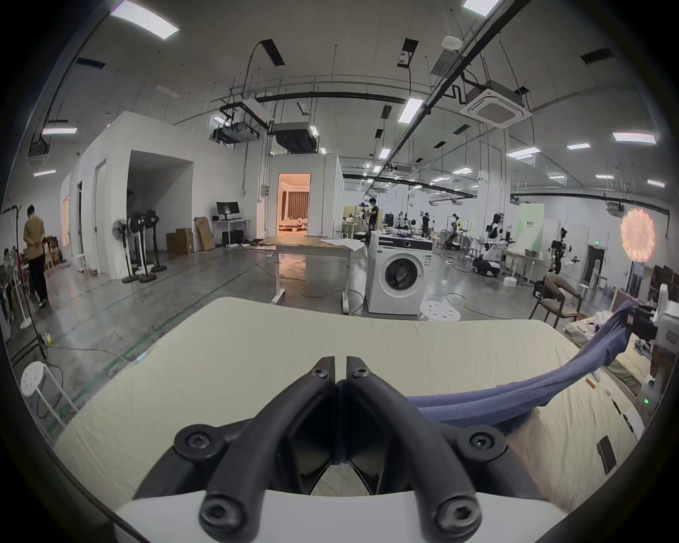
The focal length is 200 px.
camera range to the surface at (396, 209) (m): 7.378
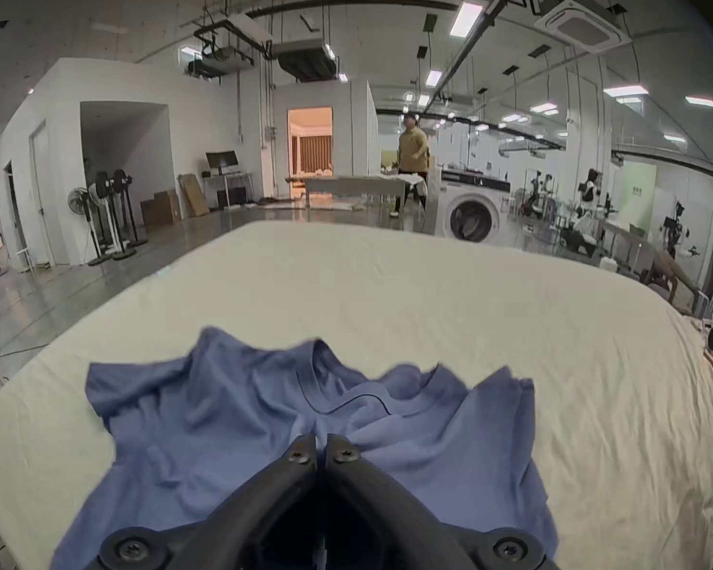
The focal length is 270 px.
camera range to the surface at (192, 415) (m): 0.209
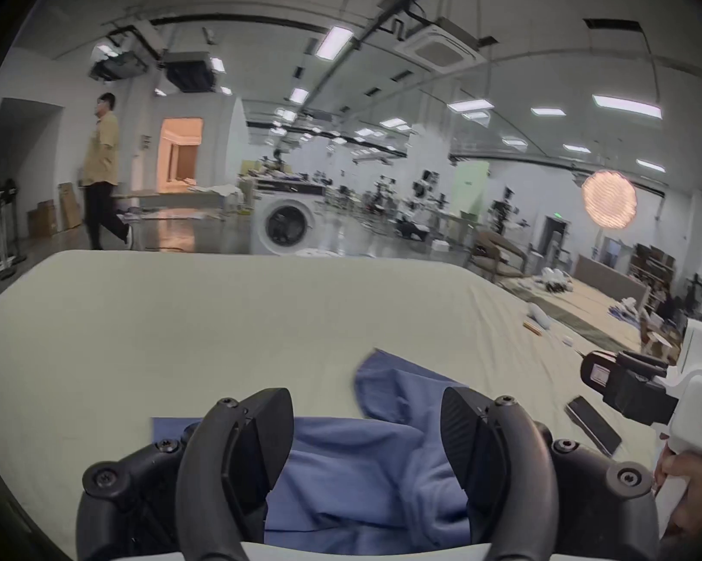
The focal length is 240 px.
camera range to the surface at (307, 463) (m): 0.228
